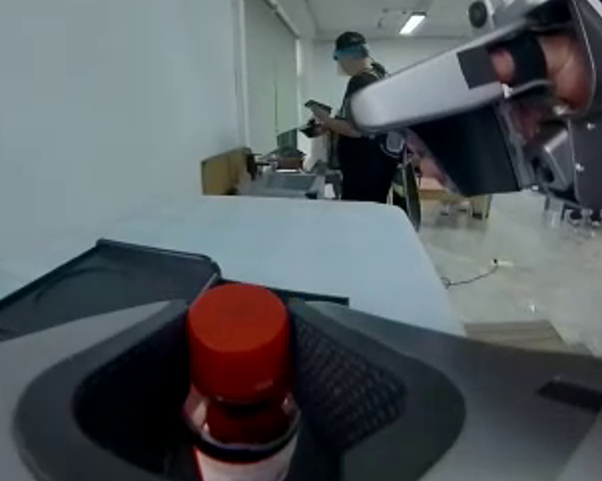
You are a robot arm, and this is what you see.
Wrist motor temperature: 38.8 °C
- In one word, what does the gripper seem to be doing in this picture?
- Grasping
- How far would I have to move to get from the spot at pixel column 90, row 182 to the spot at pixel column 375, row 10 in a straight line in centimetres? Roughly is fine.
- Around 517 centimetres
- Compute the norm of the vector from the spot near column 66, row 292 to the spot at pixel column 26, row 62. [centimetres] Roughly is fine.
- Around 66 centimetres
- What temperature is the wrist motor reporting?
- The wrist motor is reporting 38.8 °C.
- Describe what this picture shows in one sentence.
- A gripper holds a bottle with a red cap near a white table, while a person in dark clothes and a cap stands in the background of a bright room and another gripper-like device is held at the upper right.
